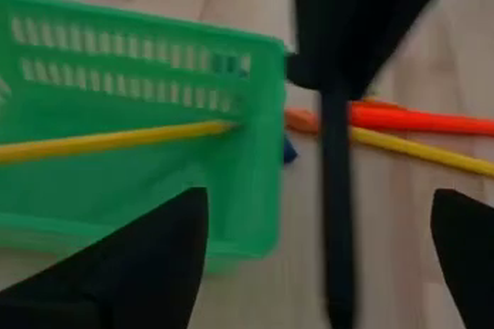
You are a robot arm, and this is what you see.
**Question:** Closer to the TCP: the green bin at pixel column 100, row 183 or the yellow pencil at pixel column 470, row 163?
**Answer:** Go with the green bin.

**Question:** Estimate how much forward motion is left before the fingertips draw level with the orange marker at pixel column 440, row 124.
**Answer:** About 175 millimeters, forward only.

**Question:** Tell me whether the orange marker at pixel column 440, row 124 is left or right of the end effector.
**Answer:** Going by the photo, right.

